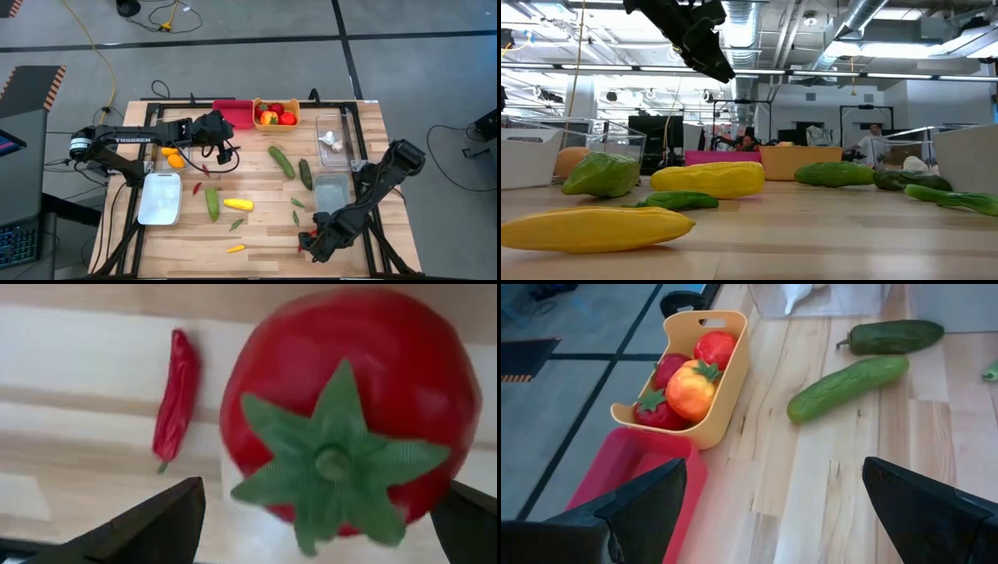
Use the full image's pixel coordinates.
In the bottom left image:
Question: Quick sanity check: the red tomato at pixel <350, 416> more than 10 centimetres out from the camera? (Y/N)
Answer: N

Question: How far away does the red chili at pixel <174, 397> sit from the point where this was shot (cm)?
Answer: 14.0

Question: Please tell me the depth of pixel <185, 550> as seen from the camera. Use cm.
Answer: 9.1

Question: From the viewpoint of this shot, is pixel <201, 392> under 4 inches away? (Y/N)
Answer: N

